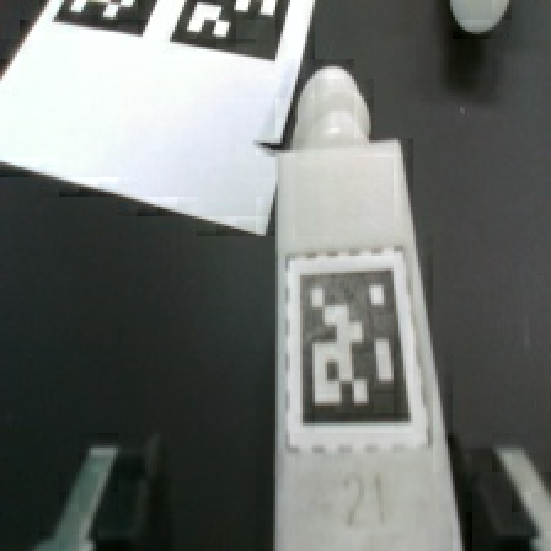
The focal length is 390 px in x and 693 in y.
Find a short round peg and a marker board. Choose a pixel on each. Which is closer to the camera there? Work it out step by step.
Short round peg: at (328, 104), depth ≈ 10.9 cm
Marker board: at (148, 111), depth ≈ 15.6 cm
Comparison: 10.9 < 15.6
Closer to the camera: short round peg
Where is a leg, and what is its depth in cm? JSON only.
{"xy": [345, 247], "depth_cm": 8.5}
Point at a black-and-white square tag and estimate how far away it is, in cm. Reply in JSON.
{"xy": [345, 338], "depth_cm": 7.7}
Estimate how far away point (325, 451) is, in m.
0.069
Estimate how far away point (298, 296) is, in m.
0.082
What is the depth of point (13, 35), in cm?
18.6
